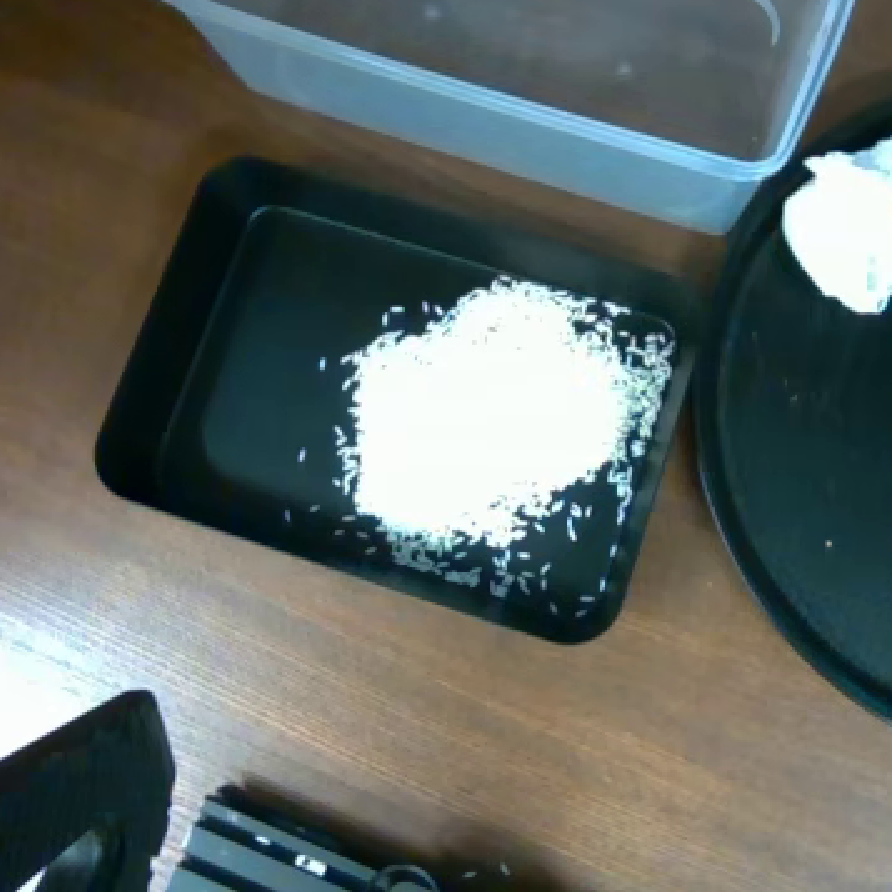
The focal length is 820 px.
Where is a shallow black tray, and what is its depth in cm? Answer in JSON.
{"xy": [303, 253], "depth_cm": 44.8}
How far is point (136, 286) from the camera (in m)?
0.449
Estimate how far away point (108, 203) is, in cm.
45.7
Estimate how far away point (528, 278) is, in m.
0.443
